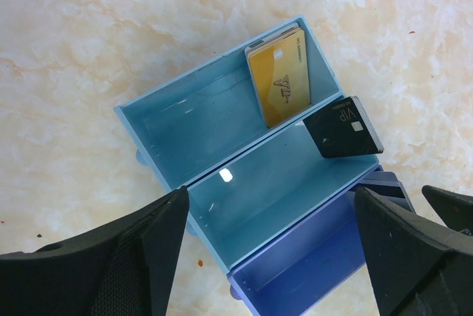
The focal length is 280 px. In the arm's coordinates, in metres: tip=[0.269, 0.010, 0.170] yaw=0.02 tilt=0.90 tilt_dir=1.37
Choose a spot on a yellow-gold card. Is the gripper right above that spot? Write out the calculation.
Yellow-gold card: pixel (278, 58)
Spot straight below the gripper: (231, 177)
Offset right in the picture ≈ 0.032 m
Offset up in the picture ≈ 0.105 m
Picture right, in the arm's axes = (cos(yaw), sin(yaw)) = (cos(0.02), sin(0.02)) = (1.000, 0.020)
Picture up, in the arm's axes = (-sin(yaw), cos(yaw)) = (-0.020, 1.000)
Move = offset right · picture right + offset up · picture up = 0.032 · (1.000, 0.020) + 0.105 · (-0.020, 1.000) = (0.030, 0.106) m
Target = tip + move = (0.269, 0.010) + (0.030, 0.106) = (0.299, 0.116) m
Distance to move = √(0.030² + 0.106²) = 0.110 m
Lined up (within 0.02 m)? 0.110 ≥ 0.02, so no
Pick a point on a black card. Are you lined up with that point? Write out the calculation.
Black card: pixel (340, 128)
Spot straight below the gripper: (231, 177)
Offset right in the picture ≈ 0.093 m
Offset up in the picture ≈ 0.048 m
Picture right, in the arm's axes = (cos(yaw), sin(yaw)) = (cos(0.02), sin(0.02)) = (1.000, 0.020)
Picture up, in the arm's axes = (-sin(yaw), cos(yaw)) = (-0.020, 1.000)
Move = offset right · picture right + offset up · picture up = 0.093 · (1.000, 0.020) + 0.048 · (-0.020, 1.000) = (0.092, 0.050) m
Target = tip + move = (0.269, 0.010) + (0.092, 0.050) = (0.361, 0.060) m
Distance to move = √(0.092² + 0.050²) = 0.105 m
Lined up (within 0.02 m)? 0.105 ≥ 0.02, so no
